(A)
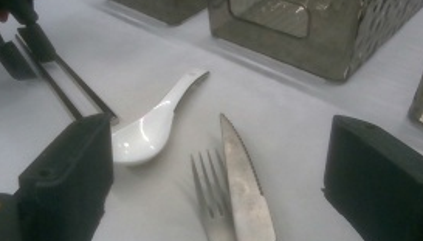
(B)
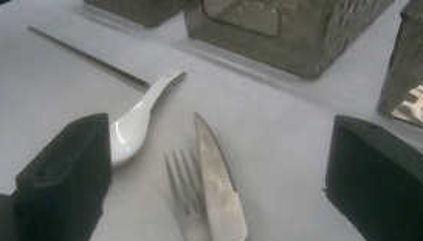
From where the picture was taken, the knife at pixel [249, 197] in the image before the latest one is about 0.19 metres away.
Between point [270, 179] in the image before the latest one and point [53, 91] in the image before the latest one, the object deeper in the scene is point [53, 91] in the image before the latest one.
